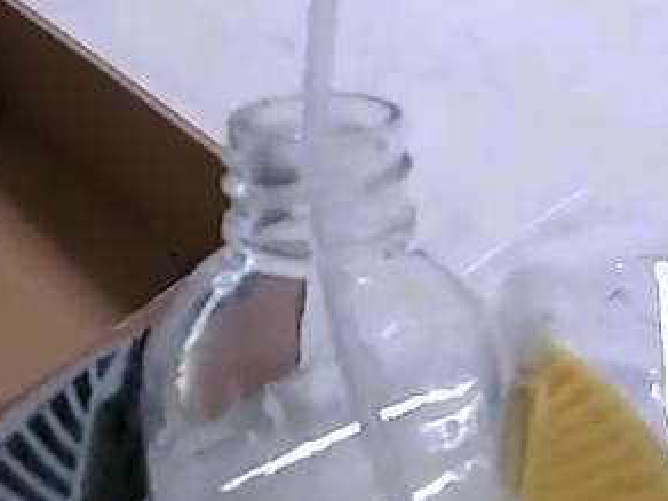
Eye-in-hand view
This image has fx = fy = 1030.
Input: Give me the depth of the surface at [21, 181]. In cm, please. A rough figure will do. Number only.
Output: 37
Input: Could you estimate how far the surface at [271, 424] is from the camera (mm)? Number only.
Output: 115
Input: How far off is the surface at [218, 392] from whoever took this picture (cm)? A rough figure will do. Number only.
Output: 11
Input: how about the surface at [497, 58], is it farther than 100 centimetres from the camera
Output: Nope.
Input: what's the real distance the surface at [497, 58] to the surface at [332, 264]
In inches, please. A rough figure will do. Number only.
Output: 13
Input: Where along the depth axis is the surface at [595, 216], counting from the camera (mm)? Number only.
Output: 345
